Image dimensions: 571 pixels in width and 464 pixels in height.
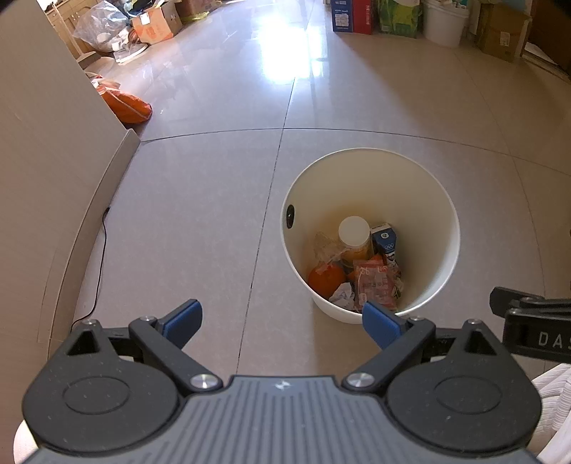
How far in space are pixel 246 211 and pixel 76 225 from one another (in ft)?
1.596

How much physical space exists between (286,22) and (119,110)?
101.2 cm

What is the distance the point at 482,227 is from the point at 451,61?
880 millimetres

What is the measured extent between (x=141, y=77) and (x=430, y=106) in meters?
1.309

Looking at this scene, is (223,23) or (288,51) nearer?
(288,51)

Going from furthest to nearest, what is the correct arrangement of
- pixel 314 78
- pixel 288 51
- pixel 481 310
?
pixel 288 51 > pixel 314 78 > pixel 481 310

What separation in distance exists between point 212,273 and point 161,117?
65.8 cm

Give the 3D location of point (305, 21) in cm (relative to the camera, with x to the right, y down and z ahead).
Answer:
(11.3, -116.9, 107.3)

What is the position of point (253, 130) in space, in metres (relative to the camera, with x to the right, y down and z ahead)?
(-0.088, -0.325, 0.742)

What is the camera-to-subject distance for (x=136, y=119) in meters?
0.771

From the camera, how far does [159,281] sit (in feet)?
1.949

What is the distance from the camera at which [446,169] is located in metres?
0.613

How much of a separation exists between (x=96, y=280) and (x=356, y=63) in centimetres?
114.8

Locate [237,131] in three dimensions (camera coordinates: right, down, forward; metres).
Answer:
(-0.138, -0.327, 0.749)

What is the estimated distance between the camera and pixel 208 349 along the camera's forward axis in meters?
0.518

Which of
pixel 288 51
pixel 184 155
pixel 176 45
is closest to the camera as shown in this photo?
pixel 184 155

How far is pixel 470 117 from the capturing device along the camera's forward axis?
681mm

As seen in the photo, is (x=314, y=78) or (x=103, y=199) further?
(x=314, y=78)

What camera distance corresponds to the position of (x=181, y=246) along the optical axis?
62.3cm

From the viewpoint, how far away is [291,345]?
0.500 metres

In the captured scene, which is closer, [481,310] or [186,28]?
[481,310]

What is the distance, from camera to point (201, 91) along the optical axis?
0.876 m

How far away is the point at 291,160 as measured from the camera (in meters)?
0.676
